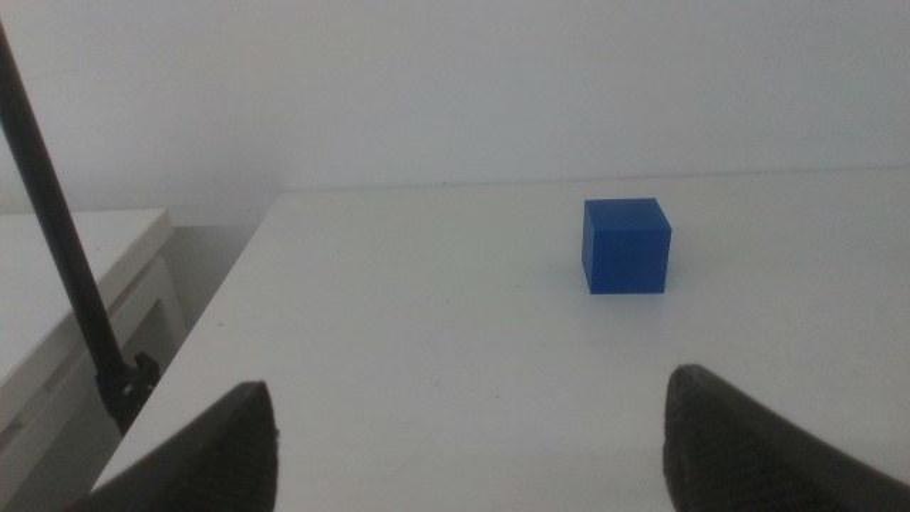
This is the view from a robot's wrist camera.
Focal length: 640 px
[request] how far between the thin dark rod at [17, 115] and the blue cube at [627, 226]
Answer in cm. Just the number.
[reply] 38.9
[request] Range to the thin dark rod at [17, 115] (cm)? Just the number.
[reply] 38.7
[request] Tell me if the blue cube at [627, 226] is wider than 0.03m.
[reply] Yes.
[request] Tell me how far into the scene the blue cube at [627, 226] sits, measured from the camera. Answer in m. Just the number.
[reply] 0.439
